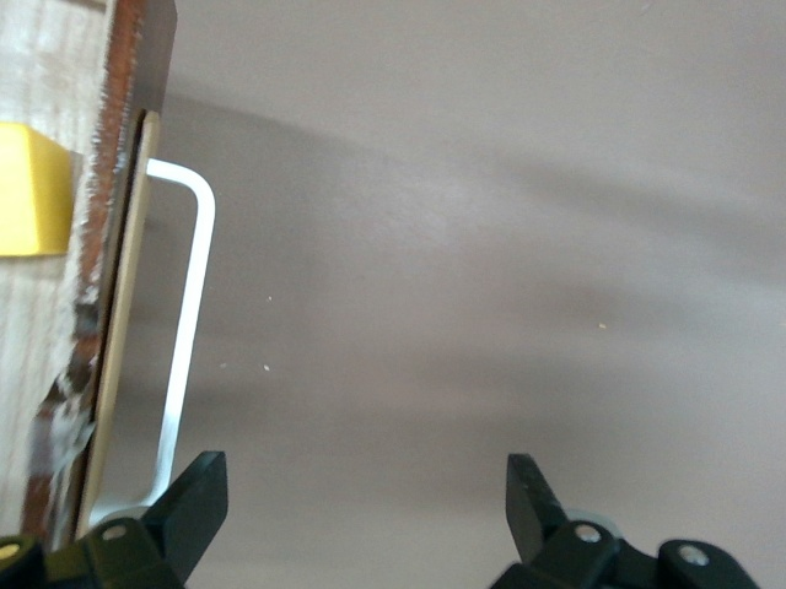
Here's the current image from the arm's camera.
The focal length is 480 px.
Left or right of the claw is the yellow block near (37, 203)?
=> Left
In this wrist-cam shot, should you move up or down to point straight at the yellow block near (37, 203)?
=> Up
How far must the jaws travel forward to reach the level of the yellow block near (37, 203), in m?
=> 0.027 m
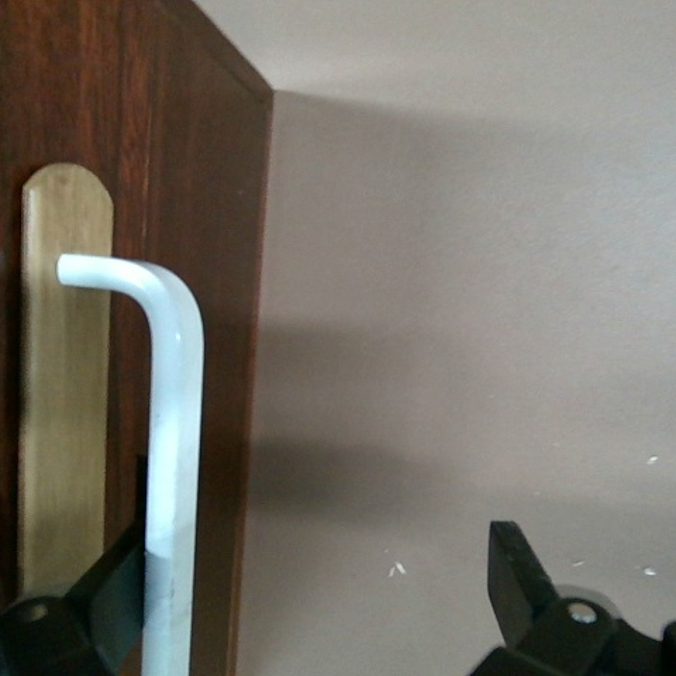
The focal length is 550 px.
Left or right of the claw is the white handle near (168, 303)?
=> Left
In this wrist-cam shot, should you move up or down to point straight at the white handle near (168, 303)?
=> Up
